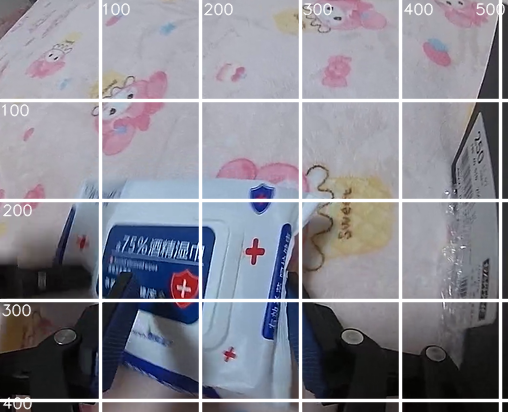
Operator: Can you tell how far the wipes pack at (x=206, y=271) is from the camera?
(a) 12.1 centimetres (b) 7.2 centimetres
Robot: a
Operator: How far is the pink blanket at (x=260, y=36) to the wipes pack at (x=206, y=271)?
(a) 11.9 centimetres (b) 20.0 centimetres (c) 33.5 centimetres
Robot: b
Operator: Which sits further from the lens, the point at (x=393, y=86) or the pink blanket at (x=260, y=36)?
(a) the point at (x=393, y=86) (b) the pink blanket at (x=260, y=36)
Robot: b
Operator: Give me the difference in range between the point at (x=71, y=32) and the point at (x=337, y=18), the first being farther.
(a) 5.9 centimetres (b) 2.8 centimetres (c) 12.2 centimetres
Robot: c
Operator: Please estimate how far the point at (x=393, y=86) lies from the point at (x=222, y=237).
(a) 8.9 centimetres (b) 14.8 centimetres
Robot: b
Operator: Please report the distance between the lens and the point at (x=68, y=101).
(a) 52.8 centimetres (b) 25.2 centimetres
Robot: b
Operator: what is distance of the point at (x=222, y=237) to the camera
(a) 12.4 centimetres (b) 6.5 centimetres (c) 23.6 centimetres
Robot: a
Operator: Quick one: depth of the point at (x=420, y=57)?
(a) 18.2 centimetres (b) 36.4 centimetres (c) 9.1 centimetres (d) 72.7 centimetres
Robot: a
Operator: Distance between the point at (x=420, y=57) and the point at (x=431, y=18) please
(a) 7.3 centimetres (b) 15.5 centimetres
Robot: a
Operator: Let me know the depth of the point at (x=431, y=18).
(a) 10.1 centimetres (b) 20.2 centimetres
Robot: b
